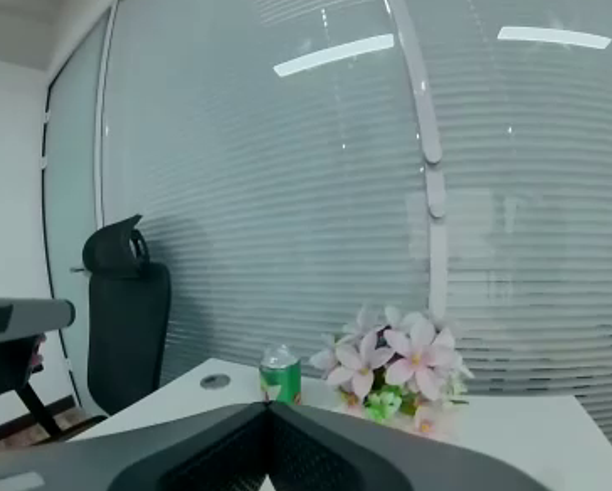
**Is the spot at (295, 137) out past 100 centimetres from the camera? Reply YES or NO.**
NO

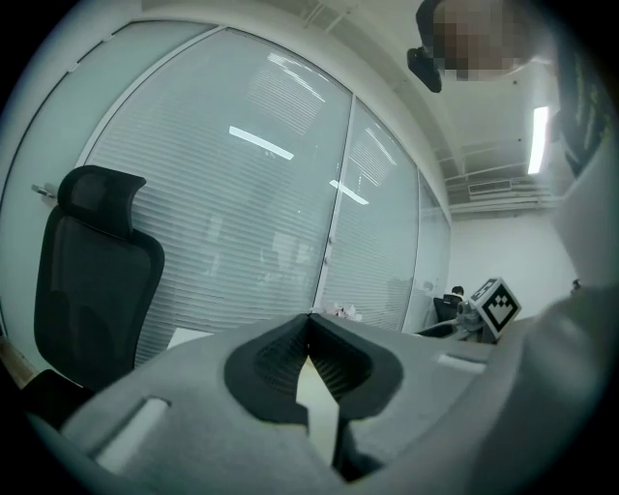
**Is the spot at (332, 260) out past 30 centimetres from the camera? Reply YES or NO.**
YES

